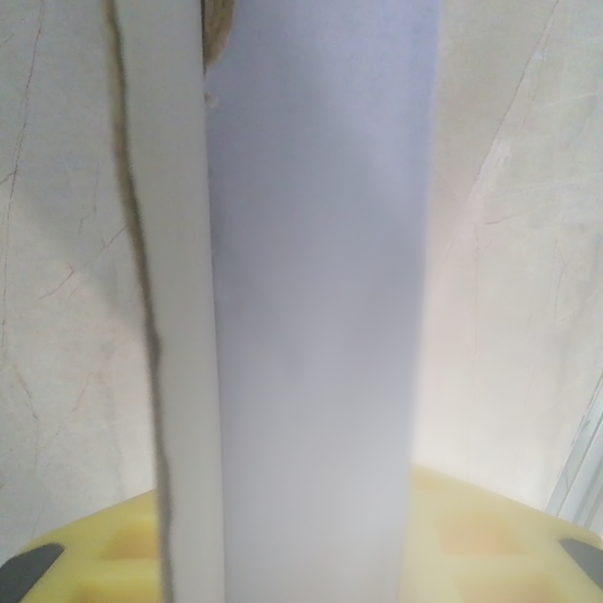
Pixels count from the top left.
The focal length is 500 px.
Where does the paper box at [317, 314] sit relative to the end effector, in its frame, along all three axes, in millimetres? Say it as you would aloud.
right: one millimetre, up: forty-four millimetres and back: thirteen millimetres
